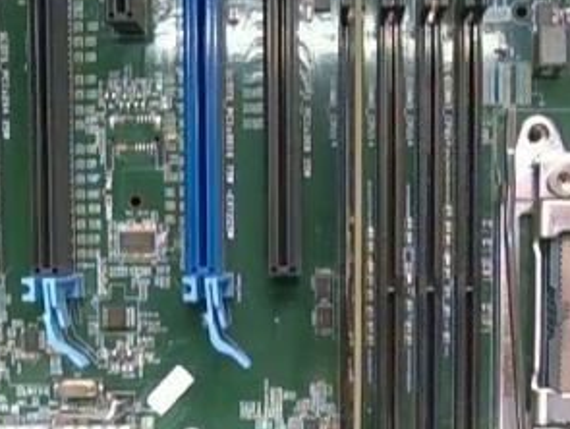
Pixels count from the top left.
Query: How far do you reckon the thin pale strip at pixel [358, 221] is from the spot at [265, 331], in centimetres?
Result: 3.8 centimetres
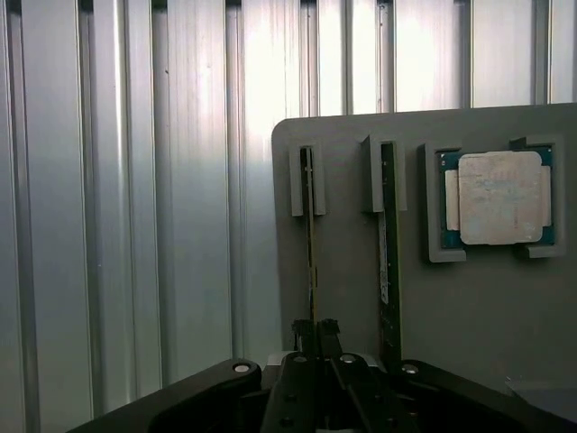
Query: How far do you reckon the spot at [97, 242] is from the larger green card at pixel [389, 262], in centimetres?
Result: 15.4 centimetres
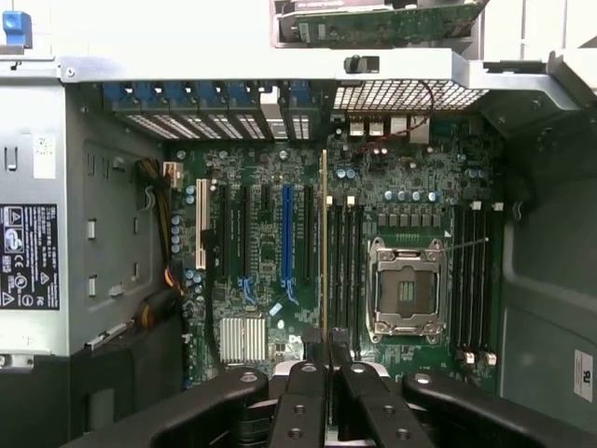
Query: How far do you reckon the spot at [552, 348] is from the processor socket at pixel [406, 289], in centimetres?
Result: 12.3 centimetres
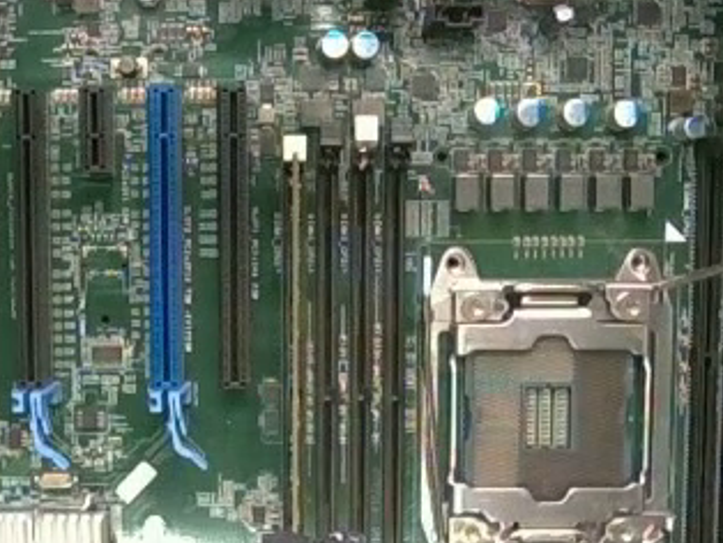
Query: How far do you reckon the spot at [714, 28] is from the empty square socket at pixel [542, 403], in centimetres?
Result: 12.5 centimetres
